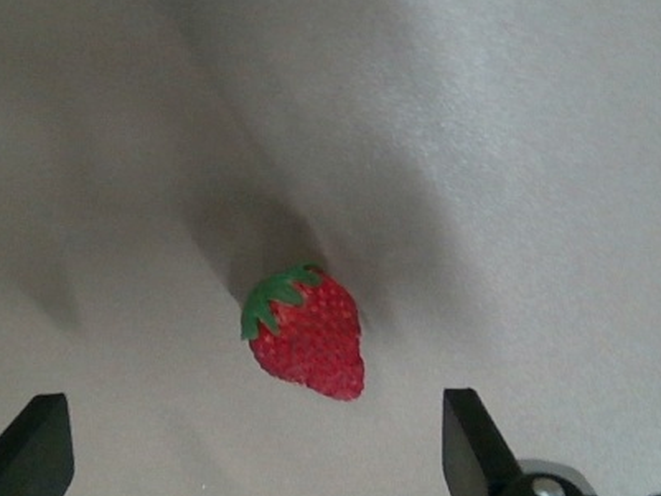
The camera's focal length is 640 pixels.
Operator: Is the breadth of the strawberry smaller than 19 mm?
Robot: no
Operator: Depth of the strawberry from the viewer? (in mm)
Robot: 164 mm
